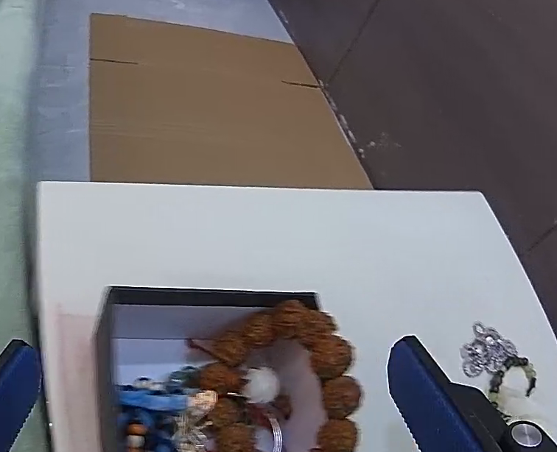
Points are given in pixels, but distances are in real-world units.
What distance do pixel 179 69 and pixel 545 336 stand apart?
106.4 cm

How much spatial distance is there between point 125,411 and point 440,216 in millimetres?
348

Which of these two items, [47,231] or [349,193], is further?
[349,193]

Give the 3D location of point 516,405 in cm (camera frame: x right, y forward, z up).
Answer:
(20.8, 32.7, -15.0)

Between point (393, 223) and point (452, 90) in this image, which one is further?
point (452, 90)

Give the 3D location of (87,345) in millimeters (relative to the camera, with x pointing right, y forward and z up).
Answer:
(-100, 219, -64)

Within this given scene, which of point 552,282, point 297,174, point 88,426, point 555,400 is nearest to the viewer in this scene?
point 88,426

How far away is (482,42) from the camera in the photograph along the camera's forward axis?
2.772ft

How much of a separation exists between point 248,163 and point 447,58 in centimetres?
52.5

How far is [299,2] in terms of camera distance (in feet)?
4.730

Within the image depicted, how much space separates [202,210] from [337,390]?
0.164 metres

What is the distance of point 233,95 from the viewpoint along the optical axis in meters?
1.168

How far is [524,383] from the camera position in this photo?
34.5 cm

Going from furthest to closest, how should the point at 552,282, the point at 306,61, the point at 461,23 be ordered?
the point at 306,61, the point at 461,23, the point at 552,282

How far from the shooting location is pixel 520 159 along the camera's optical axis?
2.603ft

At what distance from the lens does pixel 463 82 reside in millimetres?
903

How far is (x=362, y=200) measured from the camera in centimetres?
38.7

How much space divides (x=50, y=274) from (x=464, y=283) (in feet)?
1.102

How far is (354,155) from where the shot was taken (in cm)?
121.8

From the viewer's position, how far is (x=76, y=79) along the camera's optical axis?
0.968 metres

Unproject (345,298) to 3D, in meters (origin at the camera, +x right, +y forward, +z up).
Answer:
(0.048, 0.317, -0.051)

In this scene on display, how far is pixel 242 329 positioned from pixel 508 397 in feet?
0.833

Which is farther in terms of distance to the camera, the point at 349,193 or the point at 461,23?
the point at 461,23
